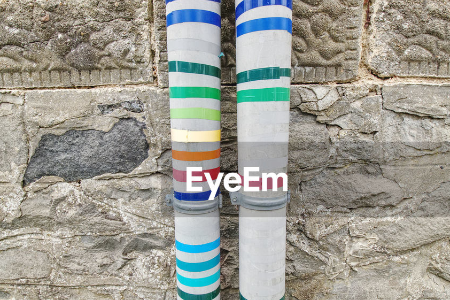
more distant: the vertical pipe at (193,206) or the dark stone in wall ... the dark stone in wall
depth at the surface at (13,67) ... 993 millimeters
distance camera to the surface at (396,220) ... 1037 millimeters
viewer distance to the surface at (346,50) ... 959 millimeters
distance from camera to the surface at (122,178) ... 1028 millimeters
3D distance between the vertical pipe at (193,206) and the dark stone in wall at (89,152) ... 320 millimeters
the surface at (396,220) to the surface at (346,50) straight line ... 421 millimeters
